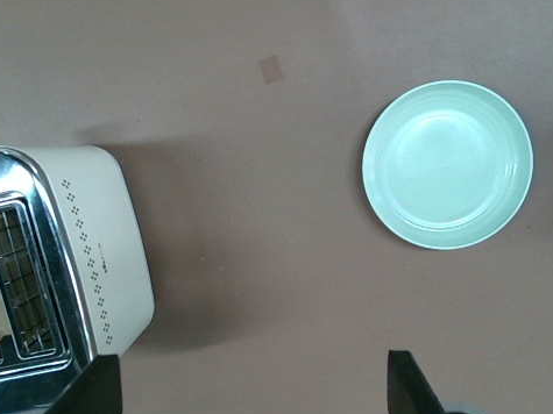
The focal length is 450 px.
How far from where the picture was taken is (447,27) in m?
0.53

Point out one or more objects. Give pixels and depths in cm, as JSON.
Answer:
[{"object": "toaster", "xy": [84, 247], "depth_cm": 43.7}]

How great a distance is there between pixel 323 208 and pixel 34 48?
16.38 inches

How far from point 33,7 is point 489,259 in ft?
2.14

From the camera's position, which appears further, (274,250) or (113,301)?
(274,250)

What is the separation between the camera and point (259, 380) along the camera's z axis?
611 mm

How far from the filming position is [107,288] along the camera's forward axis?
464 millimetres

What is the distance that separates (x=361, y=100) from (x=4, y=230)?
408mm

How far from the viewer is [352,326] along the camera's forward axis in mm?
590

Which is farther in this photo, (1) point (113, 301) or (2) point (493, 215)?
(2) point (493, 215)

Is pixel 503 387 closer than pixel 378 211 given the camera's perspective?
No

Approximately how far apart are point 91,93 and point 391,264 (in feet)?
1.44

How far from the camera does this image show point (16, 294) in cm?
43.6

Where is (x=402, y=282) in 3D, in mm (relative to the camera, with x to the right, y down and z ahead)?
(161, 96, 576)

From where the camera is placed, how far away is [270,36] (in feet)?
1.77

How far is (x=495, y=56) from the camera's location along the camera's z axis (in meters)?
0.53

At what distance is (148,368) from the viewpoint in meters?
0.62

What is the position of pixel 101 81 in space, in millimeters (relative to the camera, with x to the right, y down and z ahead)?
(-219, -157, 564)
